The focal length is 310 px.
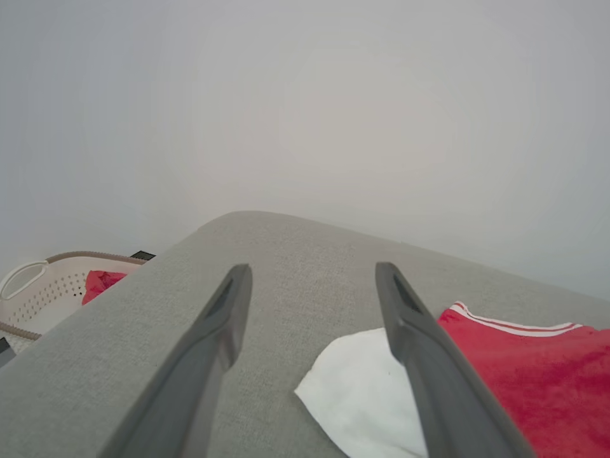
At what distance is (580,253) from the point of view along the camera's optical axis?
1.883 ft

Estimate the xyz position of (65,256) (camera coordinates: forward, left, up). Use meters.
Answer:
(0.719, 0.548, -0.062)

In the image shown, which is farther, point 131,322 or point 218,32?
point 218,32

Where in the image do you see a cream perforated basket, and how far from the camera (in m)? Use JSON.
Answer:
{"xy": [49, 295], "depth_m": 0.685}

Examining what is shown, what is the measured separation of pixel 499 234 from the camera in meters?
0.600

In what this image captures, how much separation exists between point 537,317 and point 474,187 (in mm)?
311

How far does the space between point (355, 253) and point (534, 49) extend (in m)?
0.429

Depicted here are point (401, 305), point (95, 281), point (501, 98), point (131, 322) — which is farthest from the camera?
point (95, 281)

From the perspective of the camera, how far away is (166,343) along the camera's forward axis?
0.272 meters

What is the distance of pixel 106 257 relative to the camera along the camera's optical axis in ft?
2.465

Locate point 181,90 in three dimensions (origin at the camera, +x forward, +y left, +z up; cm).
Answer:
(64.0, 25.6, 28.7)

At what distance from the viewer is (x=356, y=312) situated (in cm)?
31.0

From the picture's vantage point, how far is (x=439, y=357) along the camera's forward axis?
6.7 cm

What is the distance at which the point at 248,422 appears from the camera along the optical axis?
219mm

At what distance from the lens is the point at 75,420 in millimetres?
216

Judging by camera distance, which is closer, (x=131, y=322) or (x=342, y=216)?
(x=131, y=322)

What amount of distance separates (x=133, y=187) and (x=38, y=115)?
0.248 meters

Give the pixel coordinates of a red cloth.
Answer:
(100, 283)

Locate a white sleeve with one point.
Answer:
(351, 388)

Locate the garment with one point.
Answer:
[561,381]

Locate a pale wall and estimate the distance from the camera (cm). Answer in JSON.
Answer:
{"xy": [319, 95], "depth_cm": 57.1}

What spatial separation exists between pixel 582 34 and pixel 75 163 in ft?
3.199
